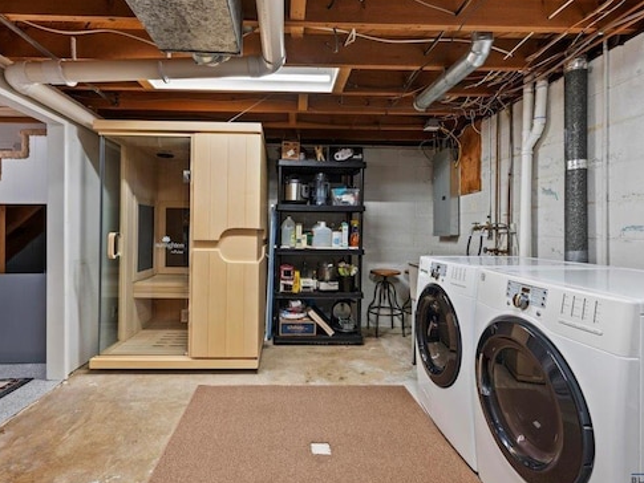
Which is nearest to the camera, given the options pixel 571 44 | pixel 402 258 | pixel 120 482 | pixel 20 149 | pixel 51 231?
pixel 120 482

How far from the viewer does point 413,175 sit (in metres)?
4.19

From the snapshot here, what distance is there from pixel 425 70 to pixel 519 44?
62cm

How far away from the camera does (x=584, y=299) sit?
44.4 inches

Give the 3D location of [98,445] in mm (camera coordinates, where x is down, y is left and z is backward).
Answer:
(1095, 1207, -1842)

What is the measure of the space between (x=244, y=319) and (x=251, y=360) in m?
0.33

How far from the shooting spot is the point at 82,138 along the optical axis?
2.65 meters

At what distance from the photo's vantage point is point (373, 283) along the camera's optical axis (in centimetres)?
419

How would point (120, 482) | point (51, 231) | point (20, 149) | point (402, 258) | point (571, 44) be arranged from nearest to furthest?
point (120, 482)
point (571, 44)
point (51, 231)
point (20, 149)
point (402, 258)

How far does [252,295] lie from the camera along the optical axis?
2780mm

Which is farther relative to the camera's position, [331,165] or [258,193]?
[331,165]

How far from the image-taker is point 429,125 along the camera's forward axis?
3.45 metres

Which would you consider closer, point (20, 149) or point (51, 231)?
point (51, 231)

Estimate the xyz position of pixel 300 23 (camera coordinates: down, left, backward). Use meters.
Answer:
(-1.12, 0.11, -1.74)

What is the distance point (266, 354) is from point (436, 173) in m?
2.67

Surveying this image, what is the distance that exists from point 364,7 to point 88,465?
268 cm

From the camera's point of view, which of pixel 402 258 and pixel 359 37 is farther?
pixel 402 258

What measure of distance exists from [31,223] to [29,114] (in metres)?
1.42

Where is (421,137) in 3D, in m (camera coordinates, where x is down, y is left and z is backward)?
(-1.16, -1.08, -3.93)

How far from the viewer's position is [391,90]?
2.66 metres

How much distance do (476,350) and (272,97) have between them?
240cm

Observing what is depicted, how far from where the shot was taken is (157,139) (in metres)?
2.76

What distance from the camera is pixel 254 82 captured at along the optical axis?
2.45 meters
